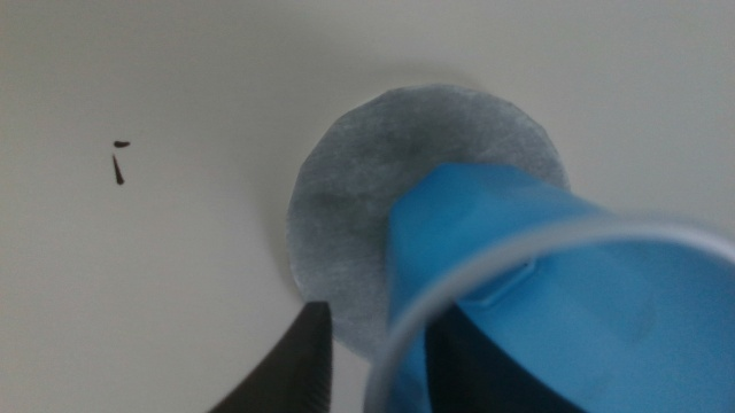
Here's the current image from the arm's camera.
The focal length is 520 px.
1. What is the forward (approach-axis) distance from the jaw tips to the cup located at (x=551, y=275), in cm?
~4.1 centimeters
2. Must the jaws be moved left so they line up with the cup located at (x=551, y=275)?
no
